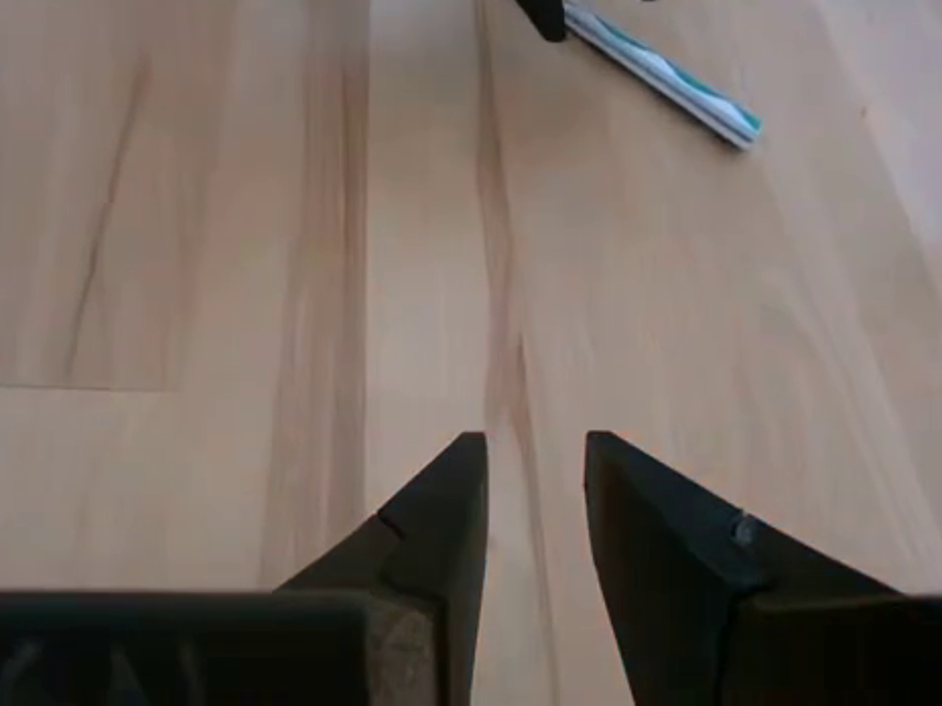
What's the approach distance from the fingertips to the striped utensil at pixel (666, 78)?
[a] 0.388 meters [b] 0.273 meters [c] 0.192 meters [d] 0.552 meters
c
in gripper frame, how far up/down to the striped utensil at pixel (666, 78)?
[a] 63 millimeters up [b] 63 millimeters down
a
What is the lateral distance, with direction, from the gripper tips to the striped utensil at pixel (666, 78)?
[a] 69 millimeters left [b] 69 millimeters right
b
